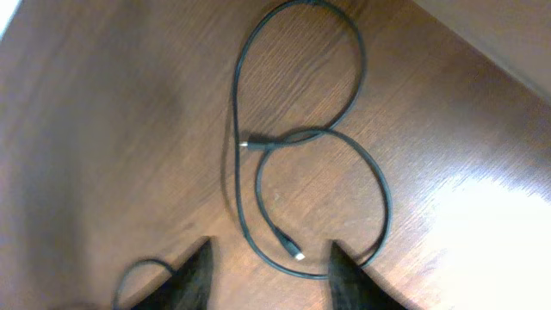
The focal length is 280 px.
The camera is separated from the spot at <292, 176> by 344 millimeters.
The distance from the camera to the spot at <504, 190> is 295 millimeters.
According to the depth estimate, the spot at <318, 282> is 347 millimeters from the camera.
